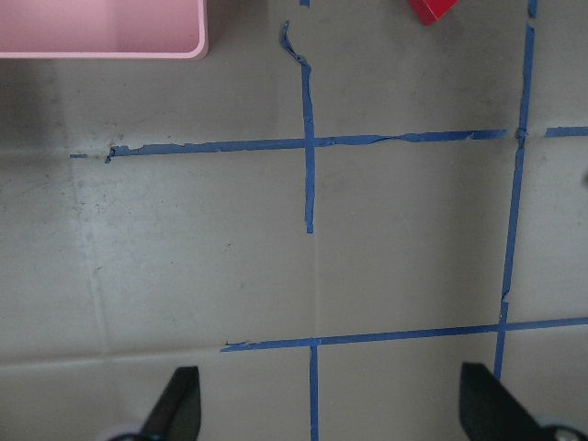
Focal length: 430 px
Input: From pixel column 411, row 192, how far is pixel column 185, row 227, in inches? Reply in plain English.
Output: My estimate is 10.1 inches.
Input: Relative to the camera, is pixel column 20, row 139 farther off than pixel column 389, row 423?
Output: no
Input: What's the depth to pixel column 152, row 176, in inches? Reply in plain English.
Output: I'd estimate 18.0 inches.
Input: please estimate depth for pixel column 158, row 387
I need it in inches. Reply in plain English.
Output: The camera is 20.5 inches from pixel column 158, row 387.
Input: Give me the range from the camera to pixel column 227, row 88. I need it in inches. Reply in plain English.
Output: I'd estimate 17.4 inches.
